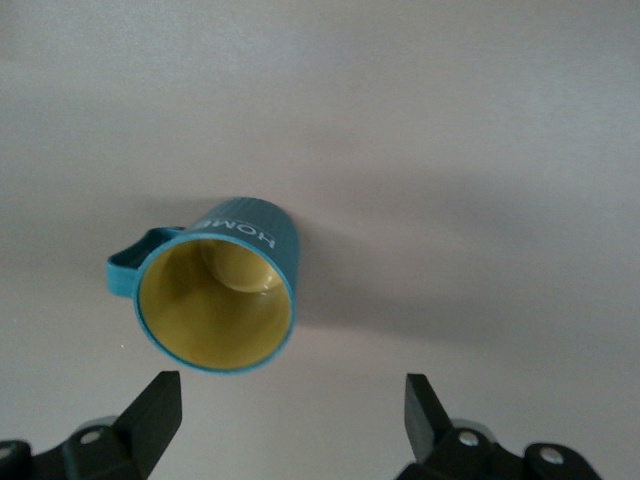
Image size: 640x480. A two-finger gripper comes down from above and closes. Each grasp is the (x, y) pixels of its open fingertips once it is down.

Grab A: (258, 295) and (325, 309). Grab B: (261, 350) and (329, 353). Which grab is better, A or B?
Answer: A

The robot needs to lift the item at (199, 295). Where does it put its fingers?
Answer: [[151, 236], [305, 248]]

